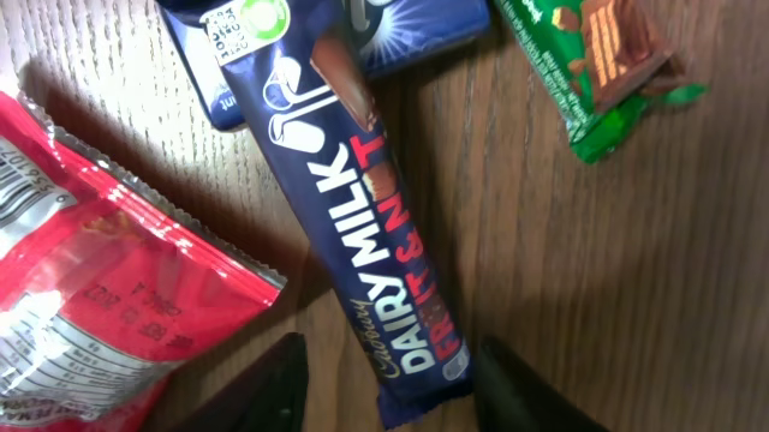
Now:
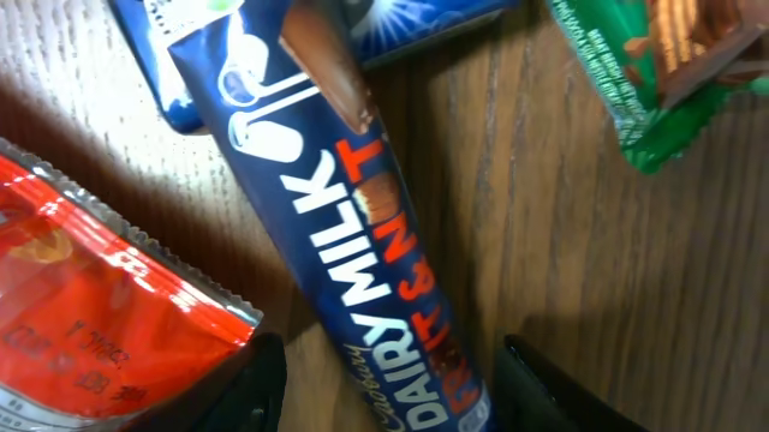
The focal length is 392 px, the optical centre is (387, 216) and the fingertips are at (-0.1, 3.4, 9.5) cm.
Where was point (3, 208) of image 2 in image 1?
[73, 193]
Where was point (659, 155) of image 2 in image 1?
[597, 149]
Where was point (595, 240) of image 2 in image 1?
[553, 220]
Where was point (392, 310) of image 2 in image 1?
[390, 270]
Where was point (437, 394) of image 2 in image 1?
[426, 341]
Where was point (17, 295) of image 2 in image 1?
[92, 262]
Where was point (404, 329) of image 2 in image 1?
[400, 286]
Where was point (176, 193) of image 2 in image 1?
[205, 182]
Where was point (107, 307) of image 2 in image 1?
[162, 272]
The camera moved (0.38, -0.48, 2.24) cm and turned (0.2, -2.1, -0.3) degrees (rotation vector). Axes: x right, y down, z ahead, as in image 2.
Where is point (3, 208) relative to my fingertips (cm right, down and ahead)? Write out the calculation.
Match in image 1: (73, 193)
Lens distortion: small
Corrected for the turn = (73, 193) rotated by (-0.2, 2.1, 0.3) degrees = (96, 193)
Shift in x = 96 − 3 = 93 px
Pixels from centre = 96 − 387 = -291 px
Depth = (focal length × move right − pixels from centre × move ahead) / shift = (392 × 0.38 − (-291) × 2.24) / 93 = (148.96 − (-651.84)) / 93 = 800.8 / 93 = 8.6 cm
Right of the camera ≈ -8.6 cm
Down from the camera ≈ -0.2 cm
From the fingertips = (right, down, depth) − fingertips = (-8.6, -0.2, 8.6) − (-0.1, 3.4, 9.5) = (-8.5, -3.6, -0.9) cm
If I closed now, would that point be between the fingertips? no
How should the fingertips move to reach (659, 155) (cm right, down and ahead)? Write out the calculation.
Match in image 1: (597, 149)
Lens distortion: small
Corrected for the turn = (597, 149) rotated by (-0.2, 2.1, 0.3) degrees = (616, 150)
Shift in x = 616 − 659 = -43 px
Pixels from centre = 616 − 387 = 229 px
Depth = (focal length × move right − pixels from centre × move ahead) / shift = (392 × 0.38 − 229 × 2.24) / (-43) = (148.96 − 512.96) / (-43) = -364 / (-43) = 8.5 cm
Right of the camera = (x − centre x) × depth / focal length = (659 − 387) × 8.5 / 392 = 5.9 cm
Down from the camera = (y − centre y) × depth / focal length = (155 − 216) × 8.5 / 392 = -1.3 cm
From the fingertips = (right, down, depth) − fingertips = (5.9, -1.3, 8.5) − (-0.1, 3.4, 9.5) = (6.0, -4.7, -1.0) cm
If I closed now, would that point be between the fingertips? no
